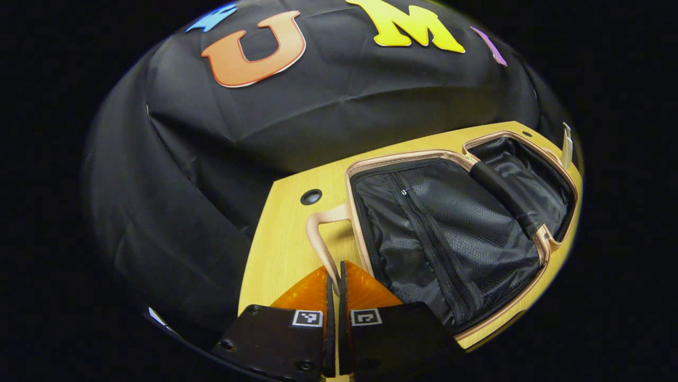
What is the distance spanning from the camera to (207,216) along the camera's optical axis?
0.39 m

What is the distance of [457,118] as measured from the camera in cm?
36.6

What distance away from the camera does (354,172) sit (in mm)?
262

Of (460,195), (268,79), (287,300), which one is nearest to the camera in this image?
(287,300)

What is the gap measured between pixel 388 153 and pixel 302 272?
1.179 feet

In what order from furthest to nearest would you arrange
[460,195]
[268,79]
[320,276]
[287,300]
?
[268,79]
[460,195]
[320,276]
[287,300]

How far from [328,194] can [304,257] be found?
155 millimetres

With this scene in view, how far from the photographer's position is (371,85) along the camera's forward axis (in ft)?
1.02

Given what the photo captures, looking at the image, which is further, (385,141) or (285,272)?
(385,141)

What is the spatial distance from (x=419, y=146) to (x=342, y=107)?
0.23 m

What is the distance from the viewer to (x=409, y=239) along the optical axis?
16.4 centimetres

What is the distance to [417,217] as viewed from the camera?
0.605 feet

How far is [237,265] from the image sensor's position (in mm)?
447

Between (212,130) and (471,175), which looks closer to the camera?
(471,175)

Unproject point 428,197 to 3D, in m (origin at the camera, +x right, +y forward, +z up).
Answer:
(0.121, 0.203, -0.006)

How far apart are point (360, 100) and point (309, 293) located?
40.9 cm

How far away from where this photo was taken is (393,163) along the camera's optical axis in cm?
26.5

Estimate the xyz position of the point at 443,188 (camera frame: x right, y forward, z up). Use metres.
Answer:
(0.150, 0.205, 0.007)

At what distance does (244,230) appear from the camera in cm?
51.5

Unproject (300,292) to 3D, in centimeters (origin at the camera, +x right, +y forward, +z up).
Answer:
(-2.4, 8.6, -7.1)

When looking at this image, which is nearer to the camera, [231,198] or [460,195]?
[460,195]

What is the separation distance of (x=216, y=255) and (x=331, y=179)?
1.491ft

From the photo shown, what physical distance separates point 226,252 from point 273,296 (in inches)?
13.94
